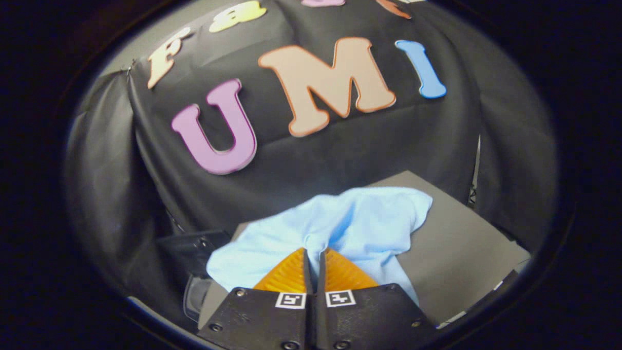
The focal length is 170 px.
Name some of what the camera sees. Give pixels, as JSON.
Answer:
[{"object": "cloth", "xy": [343, 221]}, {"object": "bench", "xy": [462, 244]}]

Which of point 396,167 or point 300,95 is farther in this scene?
point 396,167

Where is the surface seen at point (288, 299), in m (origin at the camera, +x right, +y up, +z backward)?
(-0.011, -0.068, -0.059)

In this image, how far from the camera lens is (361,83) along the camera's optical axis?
1.263ft

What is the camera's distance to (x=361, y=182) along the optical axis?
518 mm

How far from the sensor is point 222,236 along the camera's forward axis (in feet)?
1.050

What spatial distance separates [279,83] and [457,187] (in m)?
0.884

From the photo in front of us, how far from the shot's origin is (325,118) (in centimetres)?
42.6

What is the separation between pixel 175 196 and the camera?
0.500 m

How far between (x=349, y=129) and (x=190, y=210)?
2.200ft

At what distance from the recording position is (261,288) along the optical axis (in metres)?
0.073

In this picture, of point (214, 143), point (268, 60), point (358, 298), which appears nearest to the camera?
point (358, 298)

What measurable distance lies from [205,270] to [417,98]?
944mm

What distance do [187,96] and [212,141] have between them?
20.0 centimetres

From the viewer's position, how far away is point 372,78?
14.89 inches

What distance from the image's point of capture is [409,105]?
16.50 inches

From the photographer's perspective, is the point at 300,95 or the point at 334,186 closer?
the point at 300,95

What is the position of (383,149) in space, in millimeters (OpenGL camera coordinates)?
(220, 90, -476)
